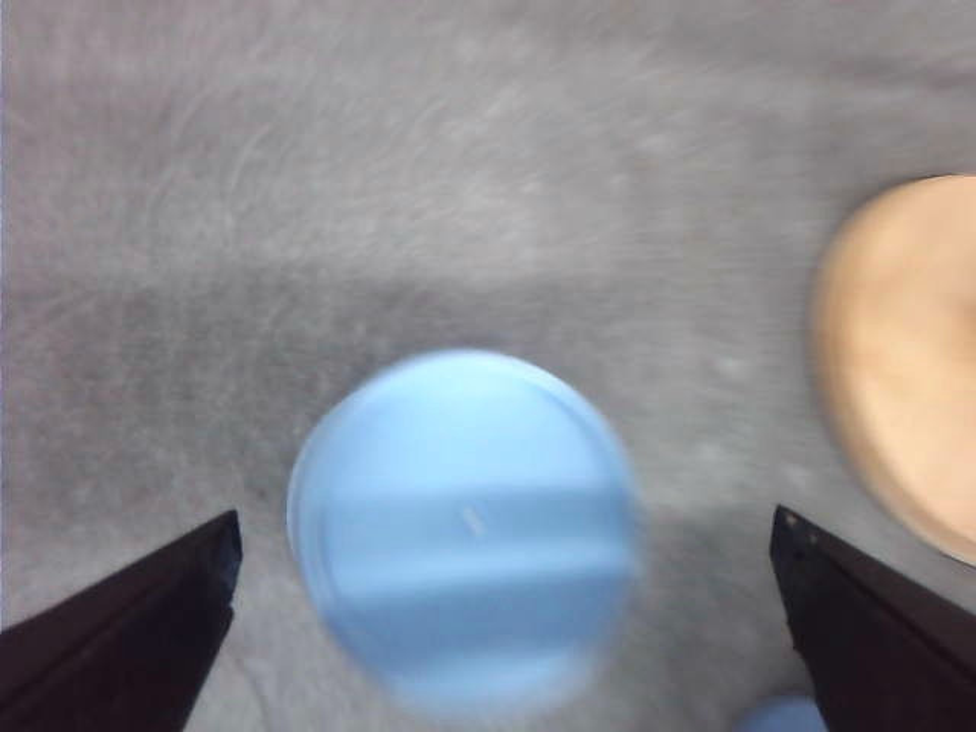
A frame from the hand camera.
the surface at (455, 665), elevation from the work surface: 11 cm
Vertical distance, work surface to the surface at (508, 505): 11 cm
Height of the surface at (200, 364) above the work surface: 0 cm
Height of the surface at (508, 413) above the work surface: 11 cm
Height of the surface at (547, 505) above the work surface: 11 cm
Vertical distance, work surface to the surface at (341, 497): 11 cm
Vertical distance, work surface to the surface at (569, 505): 11 cm
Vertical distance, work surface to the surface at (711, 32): 0 cm
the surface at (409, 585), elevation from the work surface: 11 cm
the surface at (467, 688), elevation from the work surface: 11 cm
